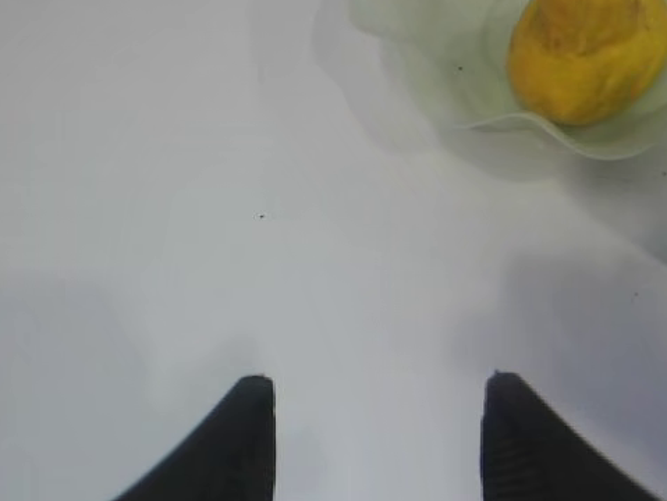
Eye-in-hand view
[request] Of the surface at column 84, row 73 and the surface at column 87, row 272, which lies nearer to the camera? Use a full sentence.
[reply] In this photo, of the surface at column 84, row 73 and the surface at column 87, row 272, the one closer to the camera is the surface at column 87, row 272.
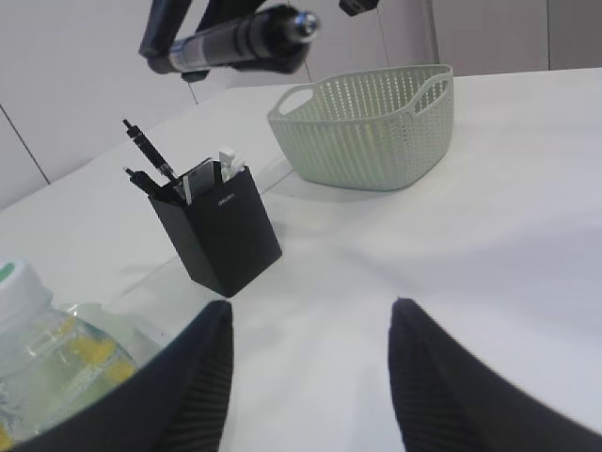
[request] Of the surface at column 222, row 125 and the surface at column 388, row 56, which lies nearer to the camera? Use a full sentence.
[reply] In this photo, of the surface at column 222, row 125 and the surface at column 388, row 56, the one closer to the camera is the surface at column 222, row 125.
